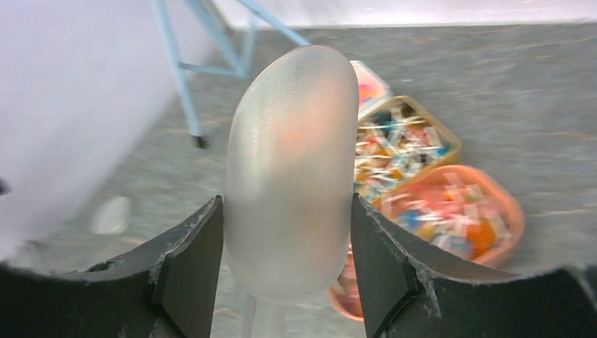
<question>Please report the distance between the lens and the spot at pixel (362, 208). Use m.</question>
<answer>0.125 metres</answer>
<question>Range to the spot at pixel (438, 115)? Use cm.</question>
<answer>44.0 centimetres</answer>
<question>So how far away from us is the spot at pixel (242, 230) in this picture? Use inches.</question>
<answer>5.4 inches</answer>
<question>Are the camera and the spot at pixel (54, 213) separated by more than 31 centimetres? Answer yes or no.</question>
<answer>yes</answer>
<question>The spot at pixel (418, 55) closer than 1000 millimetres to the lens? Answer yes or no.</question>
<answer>yes</answer>
